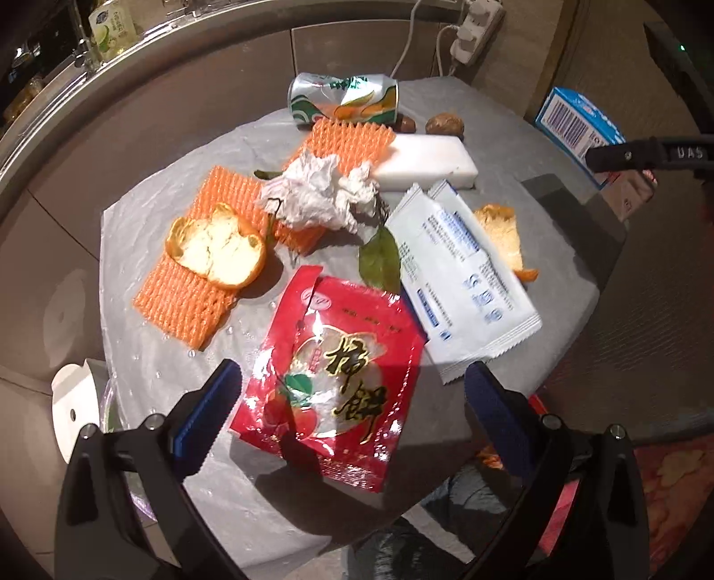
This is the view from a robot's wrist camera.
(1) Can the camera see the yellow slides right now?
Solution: no
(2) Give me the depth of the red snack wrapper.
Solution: 15.2 cm
